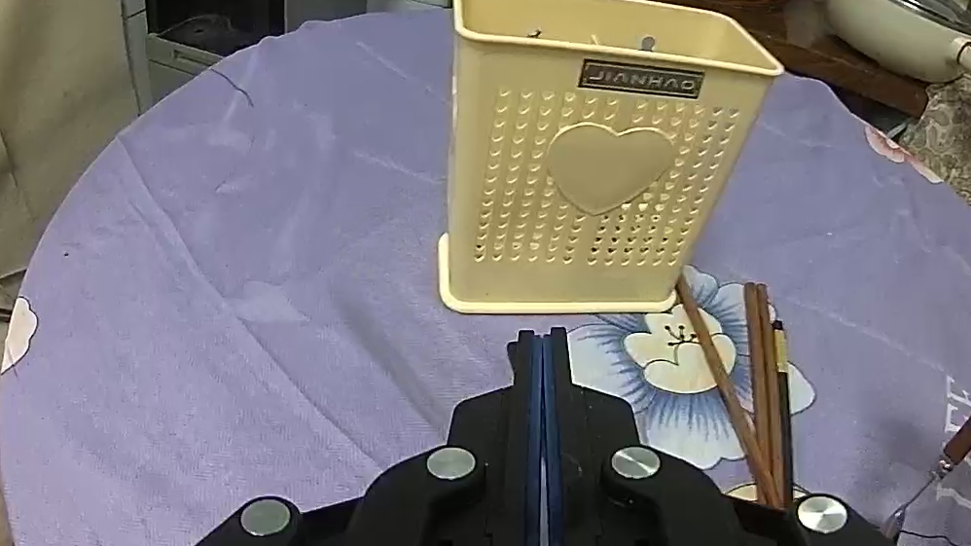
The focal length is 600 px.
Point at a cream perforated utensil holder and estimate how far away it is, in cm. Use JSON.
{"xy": [602, 119], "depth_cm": 24.6}
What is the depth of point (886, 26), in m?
0.73
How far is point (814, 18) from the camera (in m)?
0.94
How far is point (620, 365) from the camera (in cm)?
29.4
